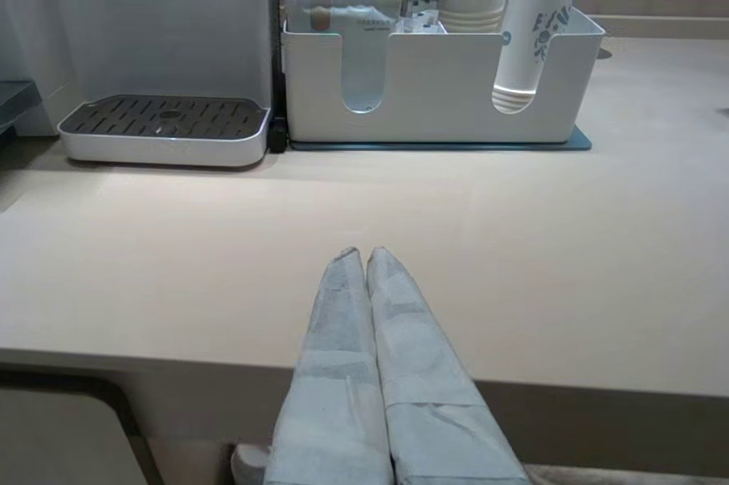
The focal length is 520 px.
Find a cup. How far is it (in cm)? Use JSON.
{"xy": [524, 65], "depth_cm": 47.1}
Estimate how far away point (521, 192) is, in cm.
45.5
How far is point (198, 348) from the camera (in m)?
0.317
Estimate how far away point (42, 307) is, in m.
0.343
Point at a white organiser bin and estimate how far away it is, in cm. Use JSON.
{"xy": [435, 109], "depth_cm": 49.0}
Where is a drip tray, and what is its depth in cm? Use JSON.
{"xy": [128, 127], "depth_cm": 48.1}
